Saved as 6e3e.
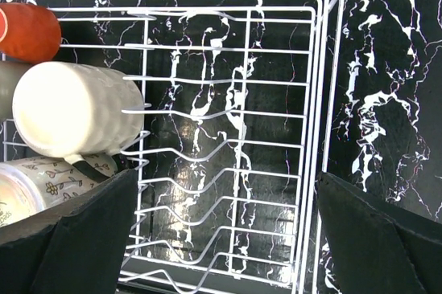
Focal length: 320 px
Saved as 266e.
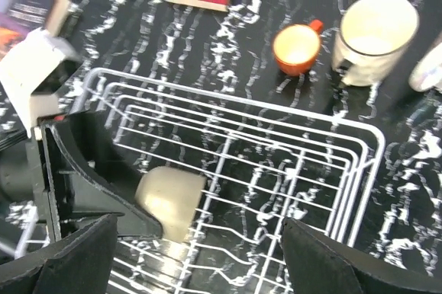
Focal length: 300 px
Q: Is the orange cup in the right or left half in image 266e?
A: right
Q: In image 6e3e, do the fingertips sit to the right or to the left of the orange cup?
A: right
